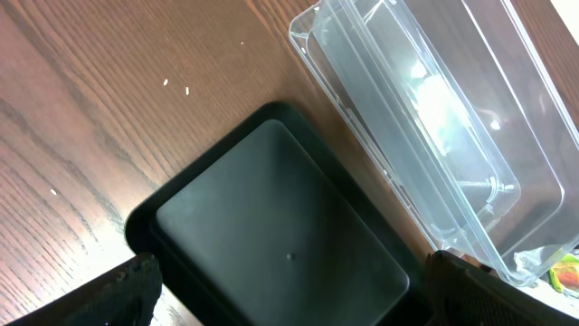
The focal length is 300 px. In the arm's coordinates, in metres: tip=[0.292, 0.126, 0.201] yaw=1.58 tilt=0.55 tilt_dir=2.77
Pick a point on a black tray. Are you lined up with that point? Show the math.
Black tray: pixel (274, 244)
Going straight down, the gripper lands at: (243, 207)
Offset right in the image ≈ 0.032 m
Offset up in the image ≈ -0.037 m
Image right, in the arm's axes = (cos(yaw), sin(yaw)) = (cos(1.58), sin(1.58)) = (-0.009, 1.000)
Image up, in the arm's axes = (-sin(yaw), cos(yaw)) = (-1.000, -0.009)
Move = offset right * image right + offset up * image up = 0.032 * (-0.009, 1.000) + (-0.037) * (-1.000, -0.009) = (0.037, 0.032) m
Goal = tip + move = (0.292, 0.126) + (0.037, 0.032) = (0.329, 0.158) m
Length of the move = sqrt(0.037^2 + 0.032^2) = 0.049 m
Lined up (within 0.02 m)? 0.049 >= 0.02, so no
